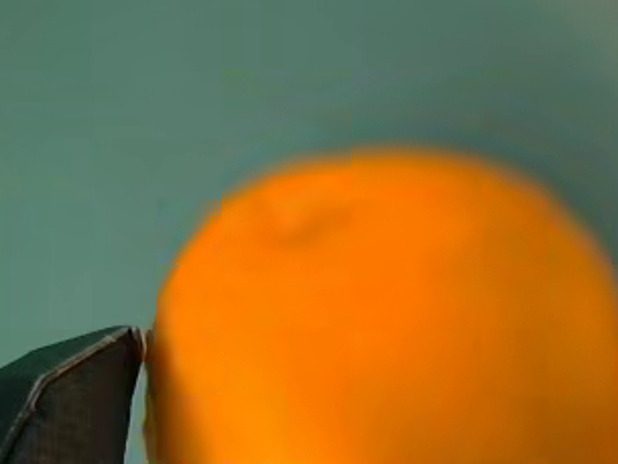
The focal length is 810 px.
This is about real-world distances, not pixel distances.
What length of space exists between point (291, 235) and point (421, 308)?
17 mm

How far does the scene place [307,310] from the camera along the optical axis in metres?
0.084

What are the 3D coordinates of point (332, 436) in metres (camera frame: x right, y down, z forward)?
(0.002, 0.020, 0.078)

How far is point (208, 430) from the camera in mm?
83

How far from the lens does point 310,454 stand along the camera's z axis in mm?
78

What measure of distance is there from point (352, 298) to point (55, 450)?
32mm

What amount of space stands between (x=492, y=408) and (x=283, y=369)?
0.071 feet

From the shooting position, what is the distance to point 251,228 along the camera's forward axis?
90mm

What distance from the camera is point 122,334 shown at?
89 mm

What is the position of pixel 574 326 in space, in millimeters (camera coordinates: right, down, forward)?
(29, 10, 85)

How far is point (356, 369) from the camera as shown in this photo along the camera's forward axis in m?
0.080

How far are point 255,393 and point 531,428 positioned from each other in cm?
2.8

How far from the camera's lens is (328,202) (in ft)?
0.297

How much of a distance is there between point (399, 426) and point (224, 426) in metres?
0.018

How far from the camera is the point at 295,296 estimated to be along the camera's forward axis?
0.277 ft

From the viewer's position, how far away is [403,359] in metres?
0.080

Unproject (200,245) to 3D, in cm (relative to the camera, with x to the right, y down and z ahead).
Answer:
(-1.2, 0.2, 9.2)
